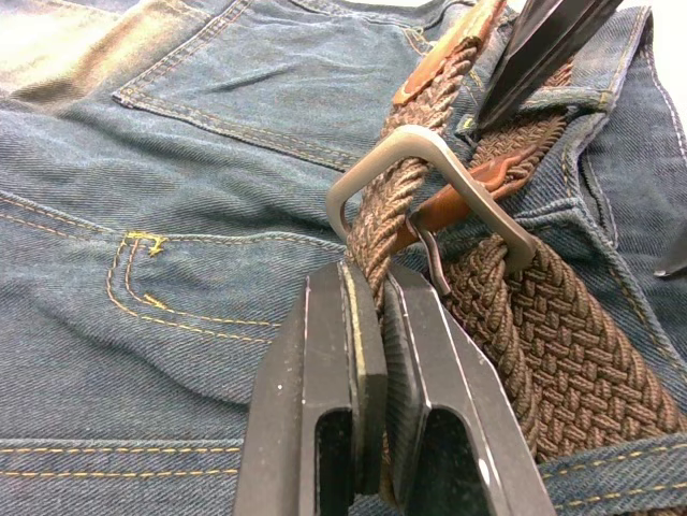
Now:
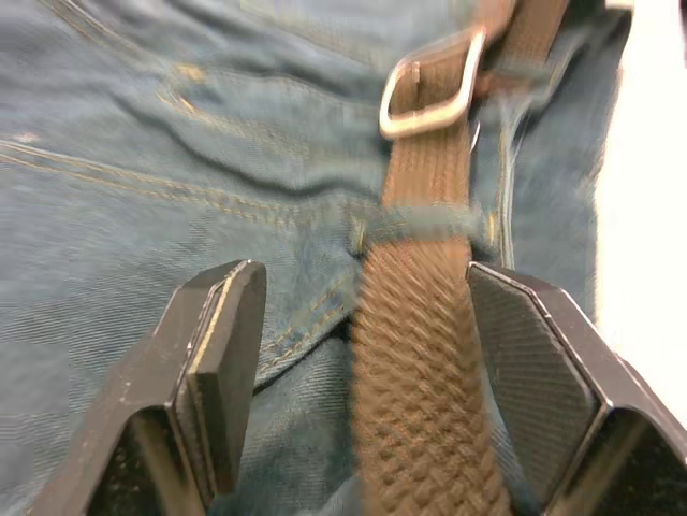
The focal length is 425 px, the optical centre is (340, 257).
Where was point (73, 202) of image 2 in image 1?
out of view
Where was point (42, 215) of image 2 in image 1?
out of view
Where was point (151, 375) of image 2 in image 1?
on the gripper
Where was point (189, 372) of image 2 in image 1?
on the gripper
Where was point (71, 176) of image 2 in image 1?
out of view
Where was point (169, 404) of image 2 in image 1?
on the gripper
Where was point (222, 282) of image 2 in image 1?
on the gripper
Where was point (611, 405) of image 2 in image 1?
on the gripper
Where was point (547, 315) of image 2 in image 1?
on the gripper
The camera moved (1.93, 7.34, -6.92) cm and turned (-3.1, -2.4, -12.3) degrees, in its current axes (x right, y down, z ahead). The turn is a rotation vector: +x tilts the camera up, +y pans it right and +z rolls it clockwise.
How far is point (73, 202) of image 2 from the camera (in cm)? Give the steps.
In image 1: out of view, so can't triangulate
Estimated depth ≈ 17.5 cm
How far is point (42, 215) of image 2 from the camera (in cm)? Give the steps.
In image 1: out of view, so can't triangulate
Estimated depth ≈ 17.0 cm
